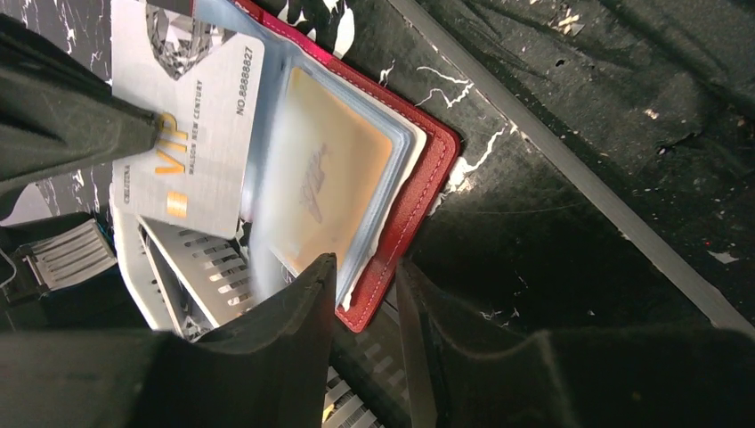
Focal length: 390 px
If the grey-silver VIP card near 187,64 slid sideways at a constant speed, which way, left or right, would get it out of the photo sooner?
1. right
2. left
2.
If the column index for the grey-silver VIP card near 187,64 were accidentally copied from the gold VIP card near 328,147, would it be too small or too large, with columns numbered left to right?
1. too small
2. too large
2.
